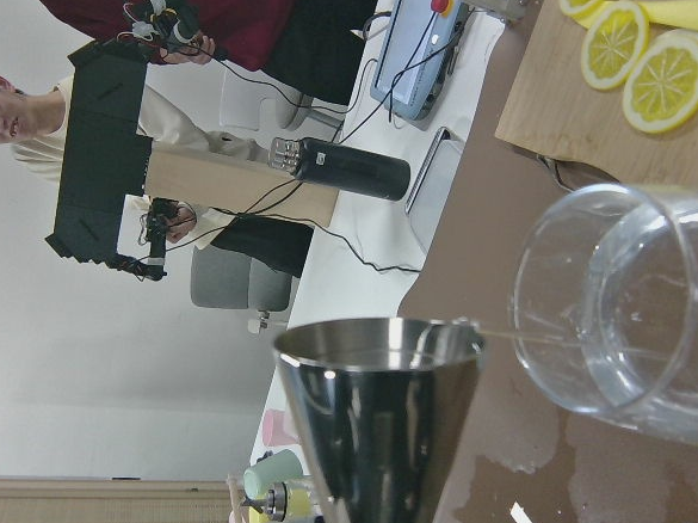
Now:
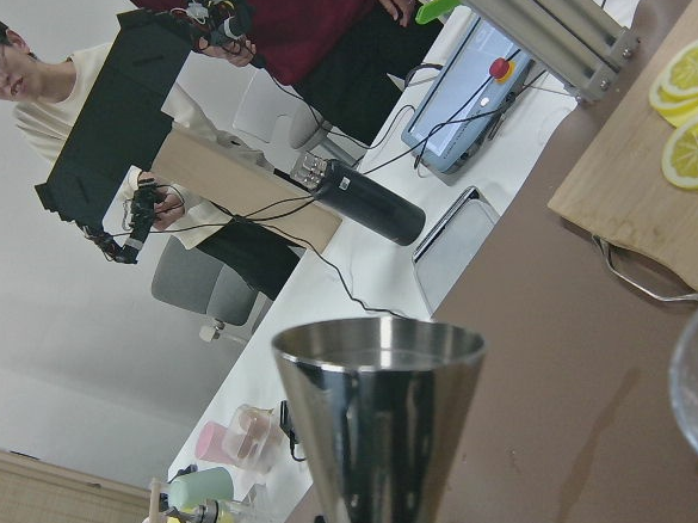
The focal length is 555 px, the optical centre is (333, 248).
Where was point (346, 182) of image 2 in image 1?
[322, 156]
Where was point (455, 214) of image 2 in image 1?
[432, 158]
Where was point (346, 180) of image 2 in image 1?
[322, 155]
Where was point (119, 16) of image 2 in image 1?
[70, 57]
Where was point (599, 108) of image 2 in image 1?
[524, 24]
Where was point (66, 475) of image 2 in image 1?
[162, 487]
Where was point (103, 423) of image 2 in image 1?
[185, 431]
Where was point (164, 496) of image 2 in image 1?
[241, 488]
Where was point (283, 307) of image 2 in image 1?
[308, 286]
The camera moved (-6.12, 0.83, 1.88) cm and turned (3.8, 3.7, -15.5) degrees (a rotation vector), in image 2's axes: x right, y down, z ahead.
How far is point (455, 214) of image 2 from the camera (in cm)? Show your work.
Same point in image 1: (432, 158)
Lens distortion: small
With the camera's turn undone = (432, 158) rotated by (-3.8, -3.7, 15.5) degrees = (410, 220)
Shift in x = 410 − 455 = -45 px
Pixels from centre = 410 − 333 = 77 px
Depth = (focal length × move right − pixels from centre × move ahead) ÷ shift = (555 × (-6.12) − 77 × 1.88) ÷ (-45) = (-3396.6 − 144.76) ÷ (-45) = -3541.36 ÷ (-45) = 78.7 cm
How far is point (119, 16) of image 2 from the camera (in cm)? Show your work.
Same point in image 1: (70, 57)
Lens distortion: small
With the camera's turn undone = (70, 57) rotated by (-3.8, -3.7, 15.5) degrees = (89, 24)
Shift in x = 89 − 119 = -30 px
Pixels from centre = 89 − 333 = -244 px
Depth = (focal length × move right − pixels from centre × move ahead) ÷ shift = (555 × (-6.12) − (-244) × 1.88) ÷ (-30) = (-3396.6 − (-458.72)) ÷ (-30) = -2937.88 ÷ (-30) = 97.9 cm
